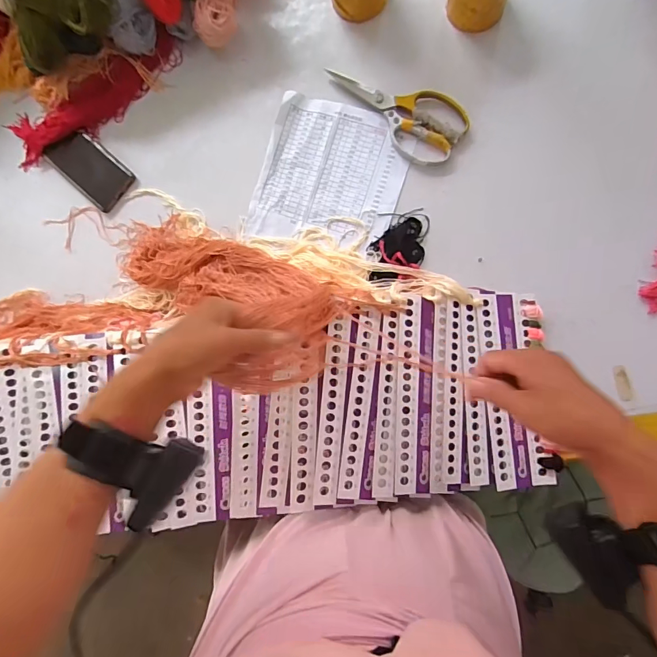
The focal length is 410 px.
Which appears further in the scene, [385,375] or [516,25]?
[516,25]

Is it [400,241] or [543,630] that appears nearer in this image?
[400,241]

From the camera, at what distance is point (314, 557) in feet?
1.23

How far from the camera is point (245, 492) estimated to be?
475 mm

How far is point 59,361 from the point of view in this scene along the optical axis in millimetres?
526

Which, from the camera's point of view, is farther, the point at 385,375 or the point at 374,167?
the point at 374,167

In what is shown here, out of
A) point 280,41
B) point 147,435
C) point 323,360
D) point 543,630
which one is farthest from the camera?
point 543,630

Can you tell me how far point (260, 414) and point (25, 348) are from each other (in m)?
0.32

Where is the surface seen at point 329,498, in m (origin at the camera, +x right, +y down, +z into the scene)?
(0.001, 0.192, 0.459)

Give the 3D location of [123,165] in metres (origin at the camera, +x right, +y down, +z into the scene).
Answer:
(-0.315, -0.251, 0.625)

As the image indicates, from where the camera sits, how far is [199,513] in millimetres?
488

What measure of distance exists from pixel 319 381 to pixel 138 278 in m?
0.32

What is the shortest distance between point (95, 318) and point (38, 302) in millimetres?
106

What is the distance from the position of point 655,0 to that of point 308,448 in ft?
2.49

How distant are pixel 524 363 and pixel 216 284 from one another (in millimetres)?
390

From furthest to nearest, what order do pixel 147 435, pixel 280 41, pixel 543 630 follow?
pixel 543 630 > pixel 280 41 > pixel 147 435

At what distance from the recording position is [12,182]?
66.4cm

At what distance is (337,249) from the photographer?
0.59 meters

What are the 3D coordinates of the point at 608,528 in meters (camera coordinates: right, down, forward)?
(0.204, 0.145, 0.296)

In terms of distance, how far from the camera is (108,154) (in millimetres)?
630

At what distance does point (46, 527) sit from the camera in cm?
26.8

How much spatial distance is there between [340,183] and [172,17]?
333 millimetres

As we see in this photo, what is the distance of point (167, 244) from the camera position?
607mm
